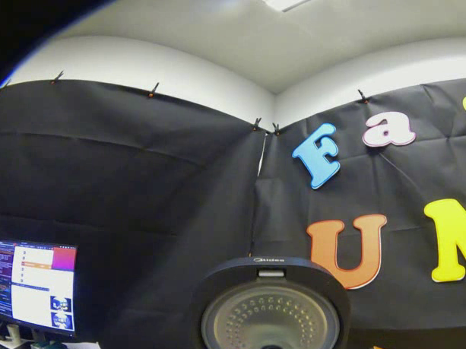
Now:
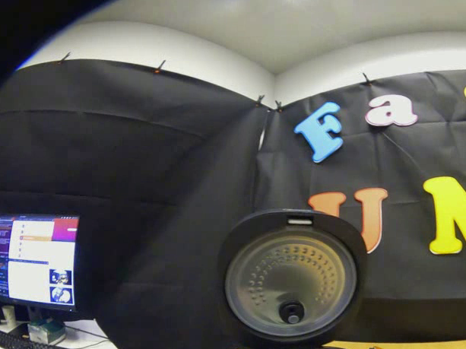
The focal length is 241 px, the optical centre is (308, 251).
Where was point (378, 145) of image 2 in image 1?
[377, 168]
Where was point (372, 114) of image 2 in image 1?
[369, 134]
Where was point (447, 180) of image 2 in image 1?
[448, 202]
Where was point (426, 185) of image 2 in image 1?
[427, 209]
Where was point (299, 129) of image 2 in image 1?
[296, 154]
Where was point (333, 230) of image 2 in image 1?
[308, 280]
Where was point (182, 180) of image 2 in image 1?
[180, 209]
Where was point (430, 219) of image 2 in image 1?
[432, 245]
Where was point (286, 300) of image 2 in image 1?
[265, 346]
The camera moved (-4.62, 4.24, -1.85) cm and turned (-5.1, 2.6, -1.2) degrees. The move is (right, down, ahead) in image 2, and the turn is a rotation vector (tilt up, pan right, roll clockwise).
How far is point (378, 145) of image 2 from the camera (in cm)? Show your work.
Same point in image 1: (377, 168)
Lens distortion: too large to triangulate
Estimated depth ≈ 82.2 cm
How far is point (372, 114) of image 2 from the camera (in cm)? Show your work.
Same point in image 1: (369, 134)
Lens distortion: too large to triangulate
Estimated depth ≈ 83.4 cm
